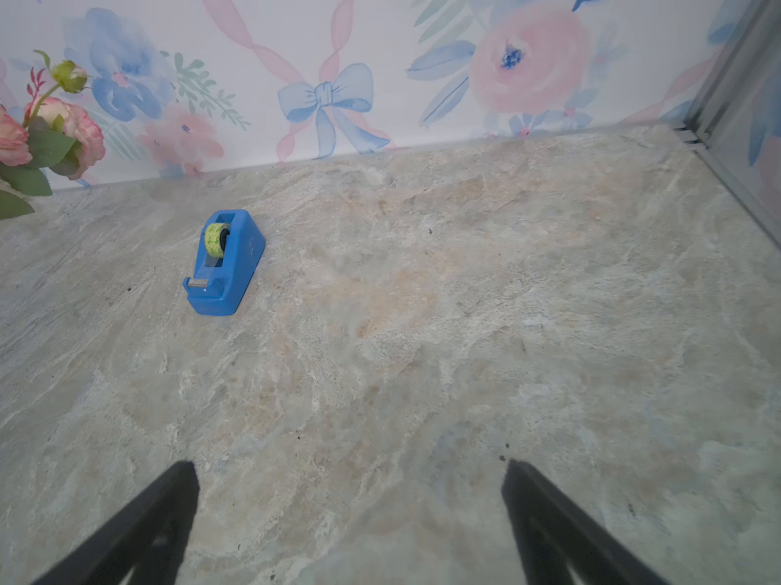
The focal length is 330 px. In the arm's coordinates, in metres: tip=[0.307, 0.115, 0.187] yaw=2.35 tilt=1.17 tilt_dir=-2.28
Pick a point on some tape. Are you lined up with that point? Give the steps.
Tape: at (216, 238)
Spot straight below the gripper: (401, 543)
Gap right in the image ~ -0.181 m
Gap up in the image ~ 0.255 m
Image right, in the arm's axes = (cos(yaw), sin(yaw)) = (cos(2.35), sin(2.35)) = (-0.703, 0.711)
Image up, in the arm's axes = (-sin(yaw), cos(yaw)) = (-0.711, -0.703)
Move = gap right * image right + gap up * image up = -0.181 * (-0.703, 0.711) + 0.255 * (-0.711, -0.703) = (-0.054, -0.308) m
Goal = tip + move = (0.307, 0.115) + (-0.054, -0.308) = (0.253, -0.193) m
Distance to move = sqrt((-0.054)**2 + (-0.308)**2) = 0.313 m
Lined up (within 0.02 m)? 0.313 >= 0.02, so no
